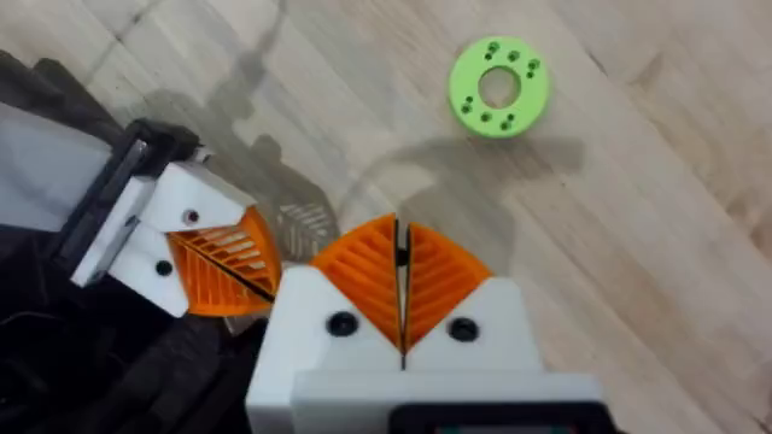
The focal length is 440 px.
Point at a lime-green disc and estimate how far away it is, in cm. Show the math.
Location: (497, 52)
Edge pixels: (462, 123), (534, 51)
Span in the image = sqrt((534 - 462)^2 + (123 - 51)^2) = 102 px
Real span ≈ 8.6 cm
Depth = focal length * real span / span in the image = 440 * 8.6 / 102 = 37.1 cm
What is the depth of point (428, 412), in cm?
10.1
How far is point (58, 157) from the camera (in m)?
0.224
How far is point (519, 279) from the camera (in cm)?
43.1
